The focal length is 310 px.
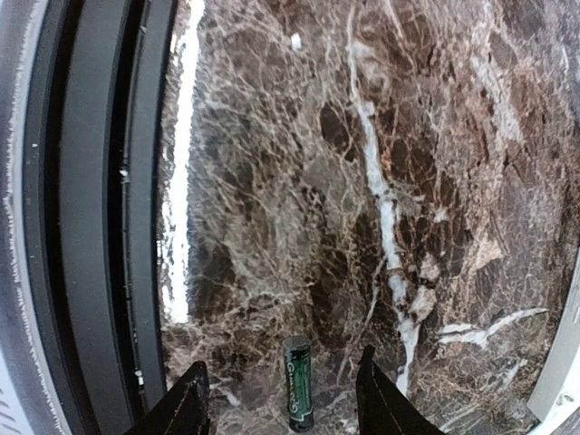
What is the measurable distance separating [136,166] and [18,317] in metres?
0.084

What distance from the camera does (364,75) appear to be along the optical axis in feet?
0.306

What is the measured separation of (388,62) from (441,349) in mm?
114

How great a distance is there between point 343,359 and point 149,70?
12.4 cm

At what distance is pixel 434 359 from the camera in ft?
0.366

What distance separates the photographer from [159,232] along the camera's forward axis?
9.7 cm

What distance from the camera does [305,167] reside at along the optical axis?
3.80 inches

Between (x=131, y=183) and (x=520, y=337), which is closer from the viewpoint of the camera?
(x=131, y=183)

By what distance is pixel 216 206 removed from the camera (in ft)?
0.317

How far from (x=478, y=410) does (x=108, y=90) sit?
222 mm

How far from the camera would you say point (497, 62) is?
94mm

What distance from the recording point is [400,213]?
101 millimetres

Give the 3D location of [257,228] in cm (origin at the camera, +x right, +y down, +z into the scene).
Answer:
(-0.8, 0.3, 9.9)

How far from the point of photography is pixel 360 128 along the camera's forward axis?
96mm

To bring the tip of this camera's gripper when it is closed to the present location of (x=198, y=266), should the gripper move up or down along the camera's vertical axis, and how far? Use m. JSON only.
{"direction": "up", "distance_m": 0.036}

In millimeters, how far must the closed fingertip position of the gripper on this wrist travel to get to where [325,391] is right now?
29

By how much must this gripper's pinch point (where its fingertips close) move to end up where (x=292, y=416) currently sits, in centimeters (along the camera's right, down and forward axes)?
(0.4, 2.3, 0.8)

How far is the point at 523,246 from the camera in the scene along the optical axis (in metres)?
0.107

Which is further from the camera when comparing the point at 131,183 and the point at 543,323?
the point at 543,323

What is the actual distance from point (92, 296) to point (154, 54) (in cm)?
8.8

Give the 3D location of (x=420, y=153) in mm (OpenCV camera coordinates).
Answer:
(48, -22, 98)

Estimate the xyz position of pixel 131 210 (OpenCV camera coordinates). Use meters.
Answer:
(-0.050, -0.003, 0.095)

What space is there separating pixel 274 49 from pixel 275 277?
2.95 inches

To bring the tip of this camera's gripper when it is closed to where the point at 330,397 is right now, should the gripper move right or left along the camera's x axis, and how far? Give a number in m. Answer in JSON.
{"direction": "right", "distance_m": 0.019}
